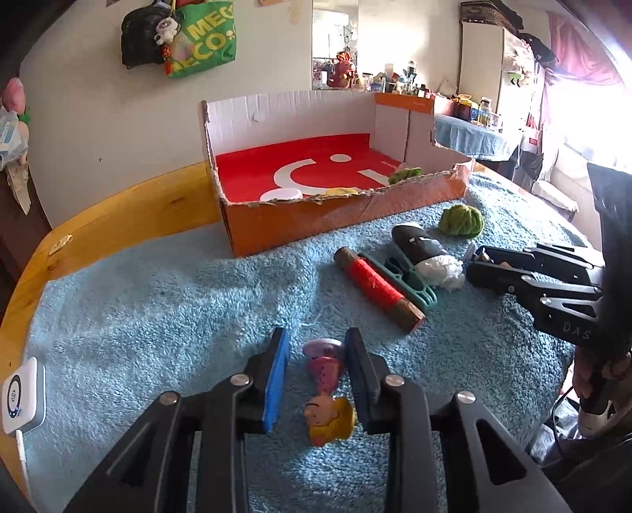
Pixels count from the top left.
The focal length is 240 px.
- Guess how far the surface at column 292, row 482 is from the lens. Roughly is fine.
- The surface at column 292, row 482 sits about 7 cm away.
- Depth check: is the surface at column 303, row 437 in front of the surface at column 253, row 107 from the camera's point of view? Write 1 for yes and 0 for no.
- 1
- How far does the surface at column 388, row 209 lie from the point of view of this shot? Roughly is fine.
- Depth: 20 cm.
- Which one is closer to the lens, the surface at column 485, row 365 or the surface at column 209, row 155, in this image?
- Going with the surface at column 485, row 365.
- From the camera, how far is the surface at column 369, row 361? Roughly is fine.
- About 9 cm from the camera.
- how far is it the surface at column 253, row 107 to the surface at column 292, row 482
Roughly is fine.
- It's about 37 cm.
